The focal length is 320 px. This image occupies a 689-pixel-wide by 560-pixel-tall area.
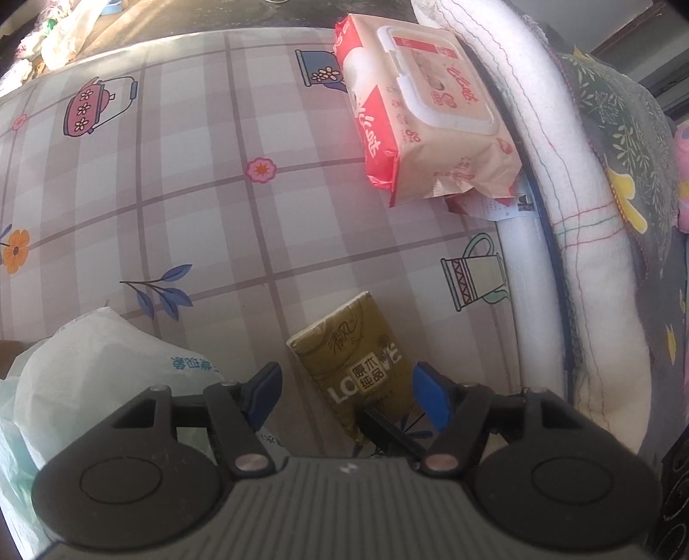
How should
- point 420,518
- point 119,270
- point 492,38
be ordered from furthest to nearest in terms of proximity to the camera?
point 492,38 > point 119,270 > point 420,518

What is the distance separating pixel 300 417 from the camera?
0.180m

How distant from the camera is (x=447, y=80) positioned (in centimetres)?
18.7

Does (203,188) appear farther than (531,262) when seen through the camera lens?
No

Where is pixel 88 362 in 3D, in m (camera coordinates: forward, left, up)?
(0.093, 0.101, -0.027)

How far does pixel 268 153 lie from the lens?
0.204 m

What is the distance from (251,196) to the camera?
0.197 meters

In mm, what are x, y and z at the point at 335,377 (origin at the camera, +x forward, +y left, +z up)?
(178, 7, -49)

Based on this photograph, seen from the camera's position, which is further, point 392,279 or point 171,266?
point 392,279

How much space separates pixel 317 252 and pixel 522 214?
0.165 m

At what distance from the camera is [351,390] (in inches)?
7.11

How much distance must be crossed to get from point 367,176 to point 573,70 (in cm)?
23.5

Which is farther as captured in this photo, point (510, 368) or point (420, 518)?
point (510, 368)

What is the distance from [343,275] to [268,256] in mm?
49

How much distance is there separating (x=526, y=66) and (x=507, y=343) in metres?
0.228

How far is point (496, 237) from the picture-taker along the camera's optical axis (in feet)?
0.784

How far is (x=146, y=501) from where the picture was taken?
41 millimetres

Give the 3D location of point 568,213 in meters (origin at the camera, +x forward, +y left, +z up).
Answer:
(0.190, -0.162, 0.058)

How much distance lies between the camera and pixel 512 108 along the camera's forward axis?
20.5cm

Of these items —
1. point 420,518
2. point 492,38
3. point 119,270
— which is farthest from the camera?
point 492,38

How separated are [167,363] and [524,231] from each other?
255 mm

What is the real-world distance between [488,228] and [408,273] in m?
0.086

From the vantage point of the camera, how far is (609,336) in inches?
7.30
